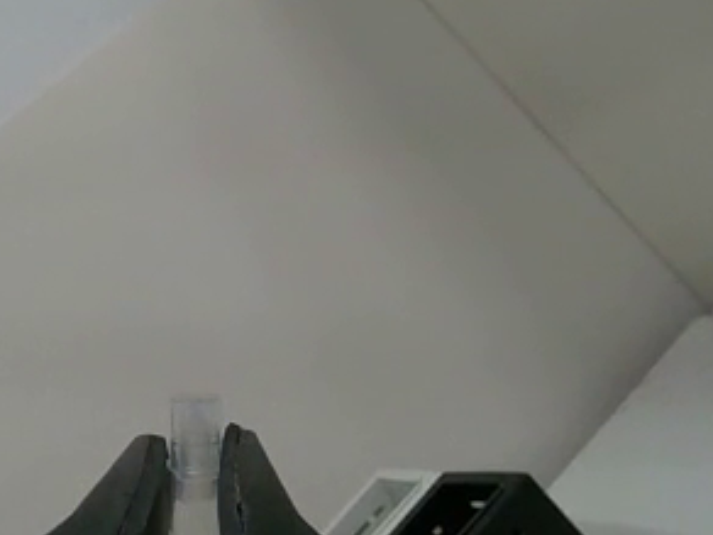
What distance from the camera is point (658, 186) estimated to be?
0.906 m

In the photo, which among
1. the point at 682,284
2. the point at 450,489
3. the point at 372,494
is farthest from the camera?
the point at 682,284

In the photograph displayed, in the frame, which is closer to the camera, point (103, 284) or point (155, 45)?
point (103, 284)

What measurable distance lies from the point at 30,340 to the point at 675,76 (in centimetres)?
55.8

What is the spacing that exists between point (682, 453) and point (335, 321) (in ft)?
0.975

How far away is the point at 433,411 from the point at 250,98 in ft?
1.063

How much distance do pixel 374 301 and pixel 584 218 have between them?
23.0 centimetres

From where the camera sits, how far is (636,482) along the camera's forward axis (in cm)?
75.8

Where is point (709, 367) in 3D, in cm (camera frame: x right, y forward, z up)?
(28.9, 83.5, -8.4)

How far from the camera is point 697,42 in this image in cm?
76.7

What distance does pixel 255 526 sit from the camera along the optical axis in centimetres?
10.0

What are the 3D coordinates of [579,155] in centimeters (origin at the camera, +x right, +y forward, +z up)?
(20.7, 95.2, 10.4)

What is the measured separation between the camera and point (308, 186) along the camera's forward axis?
0.874 metres

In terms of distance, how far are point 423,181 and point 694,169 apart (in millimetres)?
229

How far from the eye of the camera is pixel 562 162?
37.89 inches

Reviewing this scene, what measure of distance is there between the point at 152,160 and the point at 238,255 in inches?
4.38

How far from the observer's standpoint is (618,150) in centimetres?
90.9

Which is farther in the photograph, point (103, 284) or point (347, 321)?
point (347, 321)

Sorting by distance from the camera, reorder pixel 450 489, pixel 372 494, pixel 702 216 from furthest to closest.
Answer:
pixel 702 216
pixel 372 494
pixel 450 489

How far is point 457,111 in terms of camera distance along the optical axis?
938 millimetres

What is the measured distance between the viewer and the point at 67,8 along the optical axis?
2.757 feet

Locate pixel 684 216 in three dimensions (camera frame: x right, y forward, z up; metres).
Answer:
(0.290, 0.909, 0.044)

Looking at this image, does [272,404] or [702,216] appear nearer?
[272,404]
